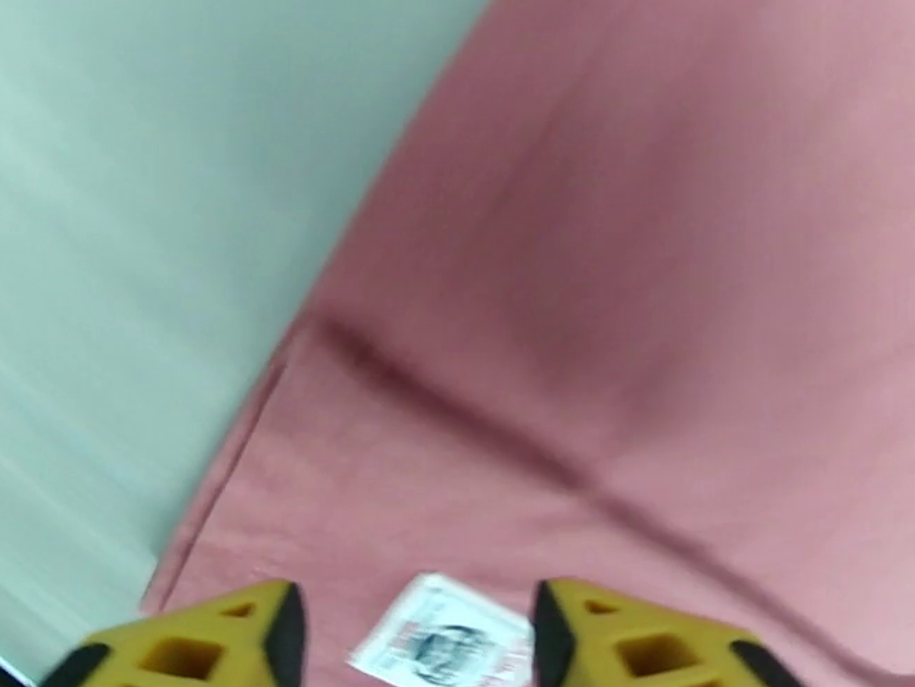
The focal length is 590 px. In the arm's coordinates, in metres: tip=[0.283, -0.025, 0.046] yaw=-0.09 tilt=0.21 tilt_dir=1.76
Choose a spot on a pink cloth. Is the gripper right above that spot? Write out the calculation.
Pink cloth: at (615, 335)
Spot straight below the gripper: (420, 498)
Gap right in the picture ≈ 0.040 m
Gap up in the picture ≈ 0.040 m
Picture right, in the arm's axes = (cos(yaw), sin(yaw)) = (cos(-0.09), sin(-0.09)) = (0.996, -0.090)
Picture up, in the arm's axes = (-sin(yaw), cos(yaw)) = (0.090, 0.996)
Move = gap right × picture right + gap up × picture up = 0.040 × (0.996, -0.090) + 0.040 × (0.090, 0.996) = (0.043, 0.036) m
New position = tip + move = (0.283, -0.025) + (0.043, 0.036) = (0.326, 0.011) m
Distance to move = √(0.043² + 0.036²) = 0.056 m
Lined up (within 0.02 m)? 0.056 ≥ 0.02, so no
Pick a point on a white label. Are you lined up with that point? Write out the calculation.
White label: at (444, 644)
Spot straight below the gripper: (420, 498)
Gap right in the picture ≈ 0.008 m
Gap up in the picture ≈ -0.051 m
Picture right, in the arm's axes = (cos(yaw), sin(yaw)) = (cos(-0.09), sin(-0.09)) = (0.996, -0.090)
Picture up, in the arm's axes = (-sin(yaw), cos(yaw)) = (0.090, 0.996)
Move = gap right × picture right + gap up × picture up = 0.008 × (0.996, -0.090) + (-0.051) × (0.090, 0.996) = (0.003, -0.052) m
New position = tip + move = (0.283, -0.025) + (0.003, -0.052) = (0.286, -0.077) m
Distance to move = √(0.003² + (-0.052)²) = 0.052 m
Lined up (within 0.02 m)? 0.052 ≥ 0.02, so no
